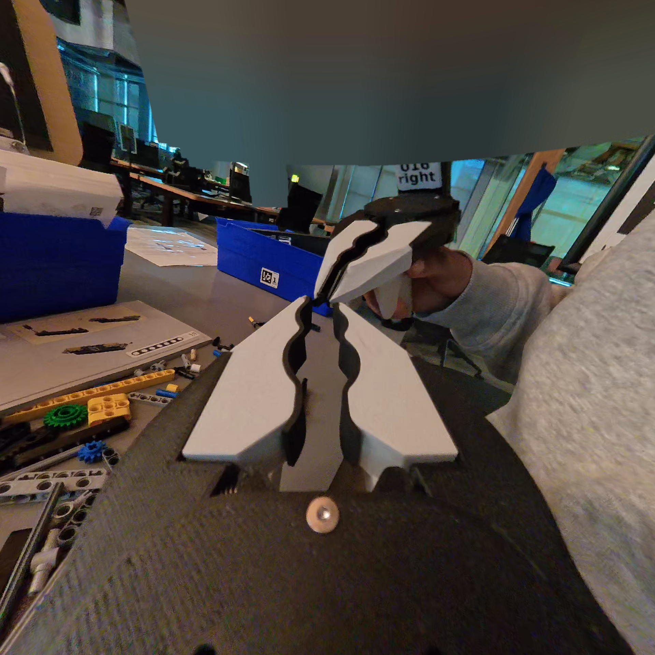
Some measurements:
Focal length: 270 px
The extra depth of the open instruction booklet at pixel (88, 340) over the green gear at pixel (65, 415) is 7.9 cm.
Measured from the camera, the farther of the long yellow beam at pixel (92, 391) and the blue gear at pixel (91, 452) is the long yellow beam.
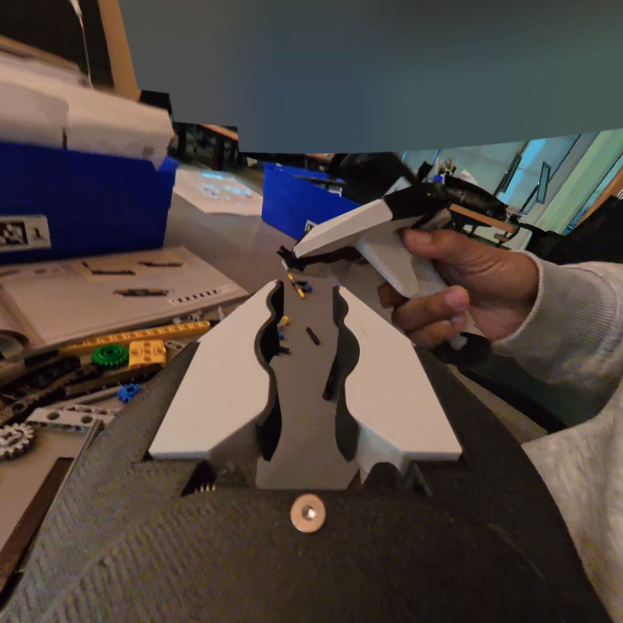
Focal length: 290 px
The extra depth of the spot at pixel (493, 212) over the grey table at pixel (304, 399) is 122.0 cm.
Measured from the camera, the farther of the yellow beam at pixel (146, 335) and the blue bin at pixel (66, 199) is the blue bin.
